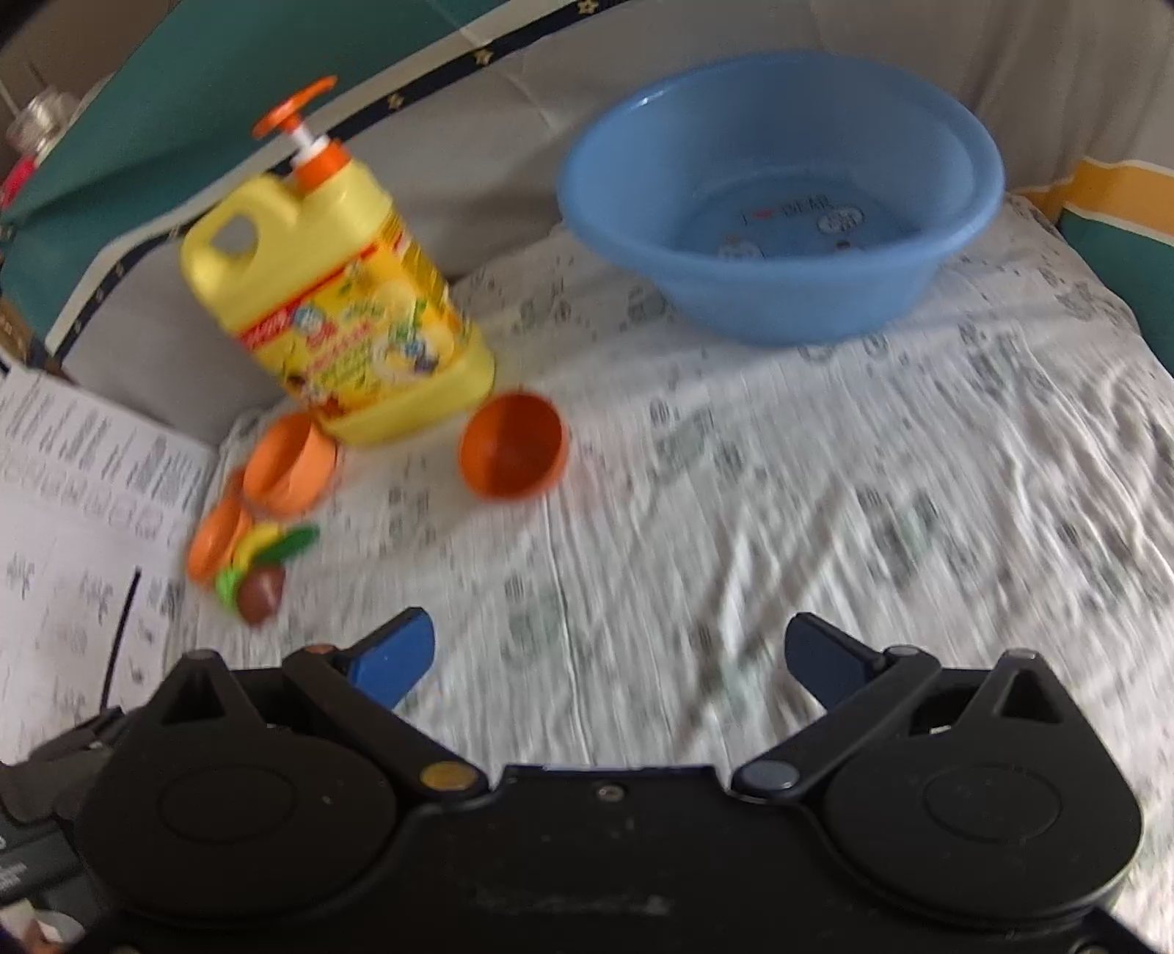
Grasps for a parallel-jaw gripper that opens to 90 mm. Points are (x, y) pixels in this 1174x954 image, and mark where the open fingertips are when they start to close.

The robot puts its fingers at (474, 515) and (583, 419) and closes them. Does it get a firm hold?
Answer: Yes

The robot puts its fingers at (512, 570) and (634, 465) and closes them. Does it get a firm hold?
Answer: No

